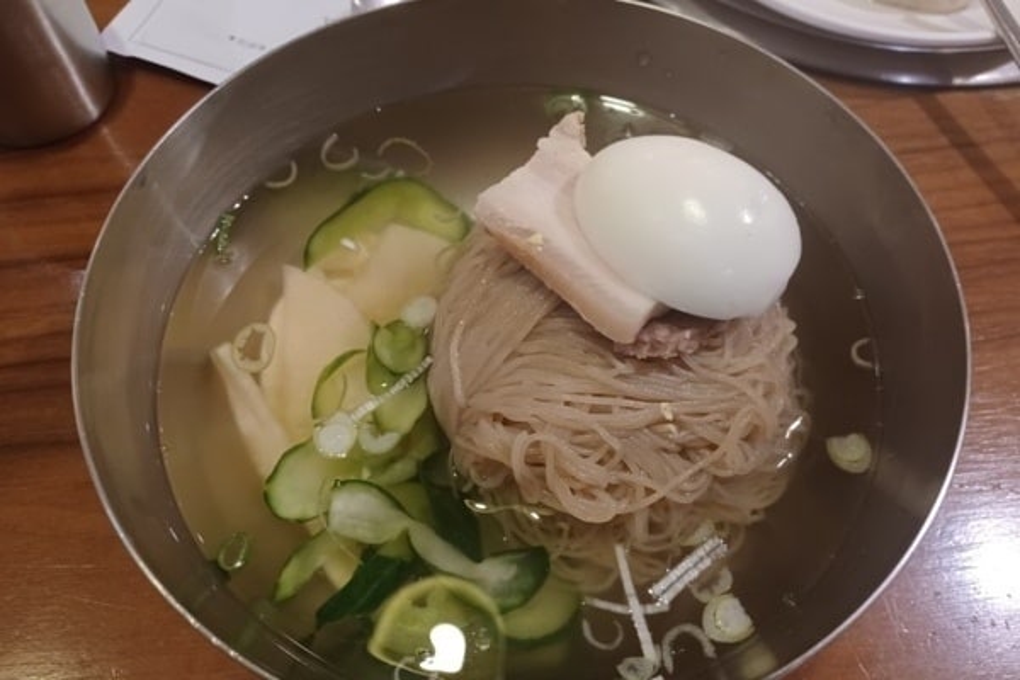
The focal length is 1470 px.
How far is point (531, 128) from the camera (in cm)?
43.6
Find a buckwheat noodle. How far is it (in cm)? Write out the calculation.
Position in the image: (606, 420)
Edge pixels: (436, 362), (786, 481)
Span in pixels = √((786 - 436)² + (481 - 362)²) = 370 px
Actual span ≈ 9.4 cm
Distance from the camera = focal length · actual span / span in pixels = 1470 · 9.4 / 370 = 37.3 cm
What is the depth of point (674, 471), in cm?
37.0
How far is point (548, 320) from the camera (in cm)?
37.9
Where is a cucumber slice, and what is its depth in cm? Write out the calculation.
Position in the image: (432, 549)
Edge pixels: (330, 498), (538, 589)
Span in pixels = √((538 - 330)² + (589 - 498)²) = 227 px
Actual span ≈ 5.6 cm
Distance from the camera = focal length · actual span / span in pixels = 1470 · 5.6 / 227 = 36.3 cm
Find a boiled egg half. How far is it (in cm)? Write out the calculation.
Position in the image: (689, 225)
Edge pixels: (582, 172), (791, 274)
Span in pixels = √((791 - 582)² + (274 - 172)²) = 233 px
Actual span ≈ 5.5 cm
Distance from the camera = focal length · actual span / span in pixels = 1470 · 5.5 / 233 = 34.7 cm
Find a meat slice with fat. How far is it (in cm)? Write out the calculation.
Position in the image: (560, 235)
Edge pixels: (524, 164), (621, 342)
Span in pixels = √((621 - 524)² + (342 - 164)²) = 203 px
Actual span ≈ 5.0 cm
Distance from the camera = focal length · actual span / span in pixels = 1470 · 5.0 / 203 = 36.2 cm
